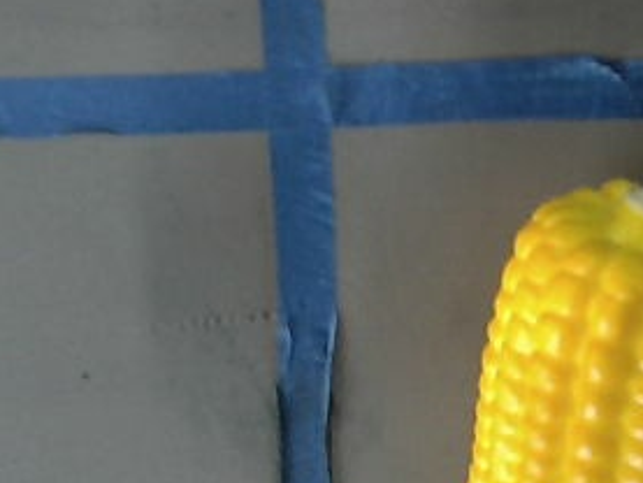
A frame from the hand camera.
Say the depth of pixel 175,154. Tell me briefly.
Answer: Roughly 18.2 cm from the viewpoint.
Say the depth of pixel 595,140. Tell me briefly.
Answer: Roughly 17.5 cm from the viewpoint.
Say the depth of pixel 63,231. Tell me briefly.
Answer: Roughly 18.8 cm from the viewpoint.
Say the depth of pixel 256,133. Tell me briefly.
Answer: Roughly 17.9 cm from the viewpoint.
Say the depth of pixel 1,356. Tell me briefly.
Answer: Roughly 19.7 cm from the viewpoint.
Say the depth of pixel 356,370. Tell me briefly.
Answer: Roughly 19.2 cm from the viewpoint.
How much distance lies between pixel 356,370 and pixel 63,231, point to point? Answer in a sentence.
Answer: It's about 5.5 cm.
